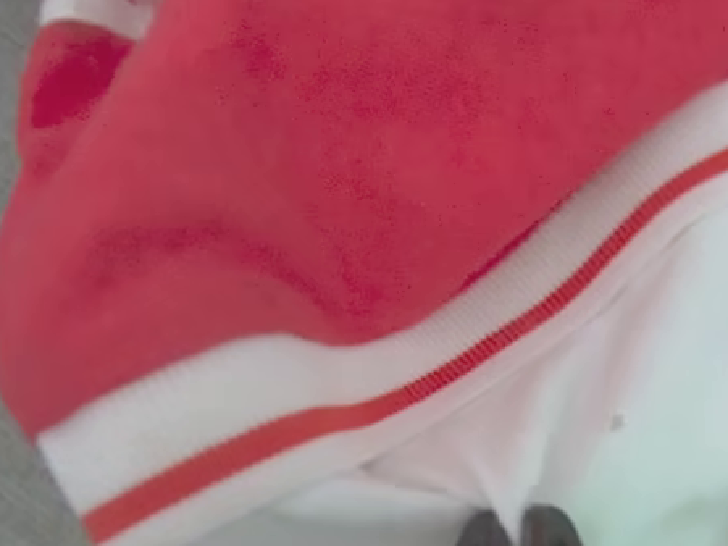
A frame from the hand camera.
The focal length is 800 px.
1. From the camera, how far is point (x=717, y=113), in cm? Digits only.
12.4
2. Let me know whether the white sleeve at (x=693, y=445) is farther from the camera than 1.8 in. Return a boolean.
true
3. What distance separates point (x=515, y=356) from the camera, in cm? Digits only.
11.9
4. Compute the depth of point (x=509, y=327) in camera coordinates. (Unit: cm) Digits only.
12.1
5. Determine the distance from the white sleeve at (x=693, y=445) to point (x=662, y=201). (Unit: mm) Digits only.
38
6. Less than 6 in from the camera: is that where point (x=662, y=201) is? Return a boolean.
true
